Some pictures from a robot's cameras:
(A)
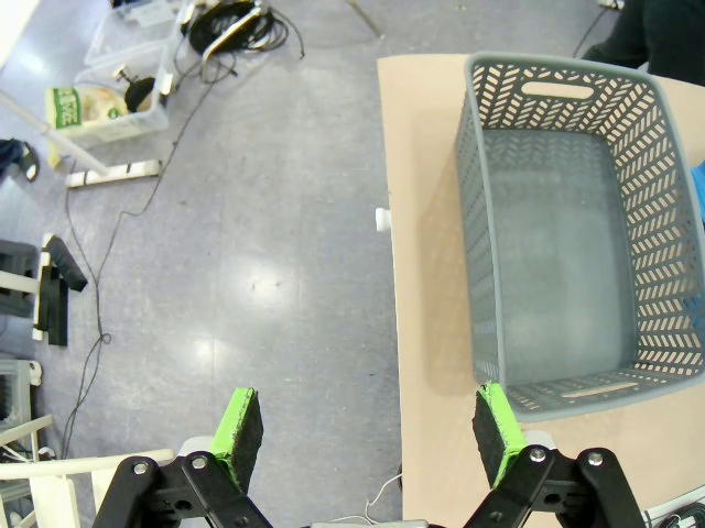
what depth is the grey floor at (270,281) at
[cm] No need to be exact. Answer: 129 centimeters
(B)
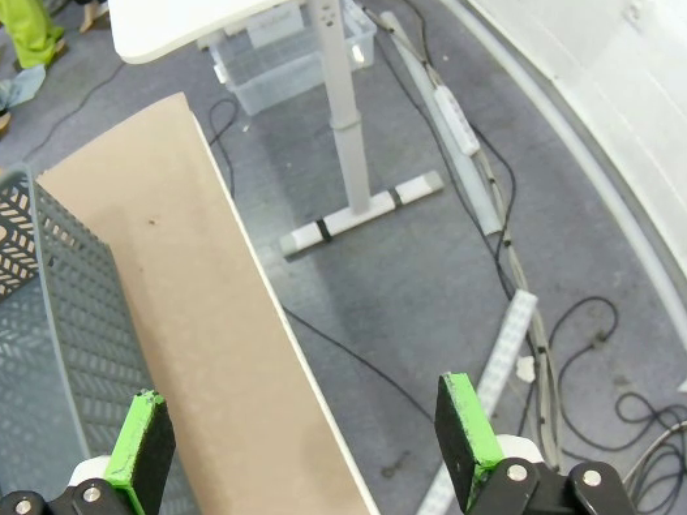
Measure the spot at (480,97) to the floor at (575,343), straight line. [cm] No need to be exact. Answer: 86 centimeters
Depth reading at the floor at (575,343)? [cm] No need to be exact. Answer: 119 centimeters
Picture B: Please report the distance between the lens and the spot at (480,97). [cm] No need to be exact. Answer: 151 centimeters
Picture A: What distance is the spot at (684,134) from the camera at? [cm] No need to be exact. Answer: 41 centimeters
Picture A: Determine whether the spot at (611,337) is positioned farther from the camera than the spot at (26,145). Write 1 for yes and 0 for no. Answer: 0
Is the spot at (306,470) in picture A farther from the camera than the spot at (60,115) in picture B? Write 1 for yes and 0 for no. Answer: 0
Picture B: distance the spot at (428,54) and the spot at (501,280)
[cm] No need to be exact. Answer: 88 centimeters
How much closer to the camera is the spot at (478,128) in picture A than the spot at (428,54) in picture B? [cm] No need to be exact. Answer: 131 centimeters
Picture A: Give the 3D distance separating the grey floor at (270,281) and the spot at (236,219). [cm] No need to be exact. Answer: 25 centimeters
